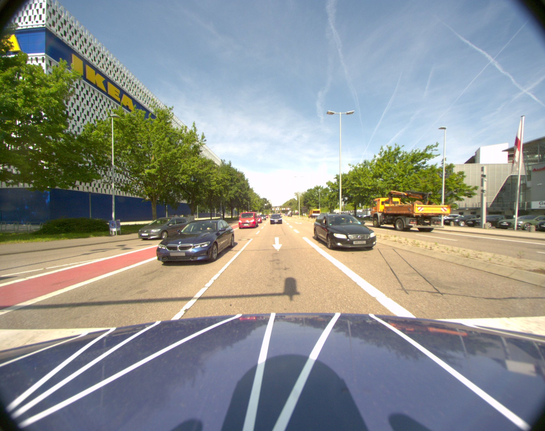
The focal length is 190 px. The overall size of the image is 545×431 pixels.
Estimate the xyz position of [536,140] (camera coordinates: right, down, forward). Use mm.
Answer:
(36338, -10705, 26484)

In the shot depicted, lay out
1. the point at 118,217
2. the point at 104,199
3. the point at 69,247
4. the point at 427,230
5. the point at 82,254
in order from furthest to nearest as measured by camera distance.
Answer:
the point at 118,217 > the point at 104,199 > the point at 427,230 > the point at 69,247 > the point at 82,254

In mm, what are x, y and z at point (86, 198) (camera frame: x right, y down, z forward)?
(-27775, -2890, 28494)

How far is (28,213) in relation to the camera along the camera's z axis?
79.1 feet

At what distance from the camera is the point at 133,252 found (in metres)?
9.43

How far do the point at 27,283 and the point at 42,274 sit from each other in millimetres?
1076

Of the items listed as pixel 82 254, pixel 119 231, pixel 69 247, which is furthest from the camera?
pixel 119 231

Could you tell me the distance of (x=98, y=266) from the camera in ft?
22.9

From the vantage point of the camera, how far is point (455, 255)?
618 centimetres

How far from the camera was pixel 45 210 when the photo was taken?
946 inches

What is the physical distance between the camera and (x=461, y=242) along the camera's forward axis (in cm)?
1036

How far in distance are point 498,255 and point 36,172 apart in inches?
1019

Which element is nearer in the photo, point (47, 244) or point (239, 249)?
point (239, 249)

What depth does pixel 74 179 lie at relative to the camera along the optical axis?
1452 centimetres

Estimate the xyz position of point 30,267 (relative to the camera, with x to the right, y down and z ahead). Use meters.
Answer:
(-8.80, 1.81, 6.94)

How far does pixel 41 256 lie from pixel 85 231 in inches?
389

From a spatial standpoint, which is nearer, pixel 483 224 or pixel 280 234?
pixel 280 234

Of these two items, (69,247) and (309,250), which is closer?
(309,250)

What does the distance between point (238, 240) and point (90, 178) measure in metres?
13.1

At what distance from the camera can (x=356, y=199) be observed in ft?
137

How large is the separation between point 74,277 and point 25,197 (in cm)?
3151

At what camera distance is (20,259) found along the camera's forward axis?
8.65 m

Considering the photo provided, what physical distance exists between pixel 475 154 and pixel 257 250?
99.9 m
